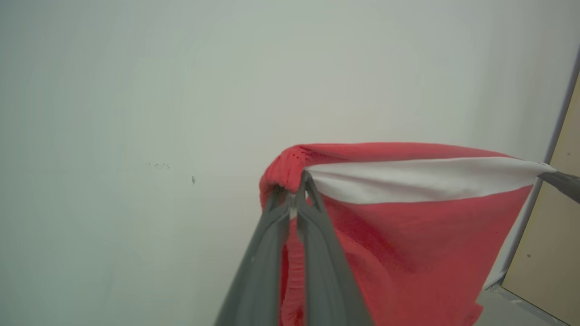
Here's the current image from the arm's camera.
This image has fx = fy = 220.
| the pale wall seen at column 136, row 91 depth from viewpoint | 9.2 in. |
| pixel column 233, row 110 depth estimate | 11.7 in. |
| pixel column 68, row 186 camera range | 8.5 in. |
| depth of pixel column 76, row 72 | 8.9 in. |
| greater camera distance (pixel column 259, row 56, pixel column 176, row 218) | Pixel column 259, row 56. |
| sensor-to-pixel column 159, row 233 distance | 10.5 in. |
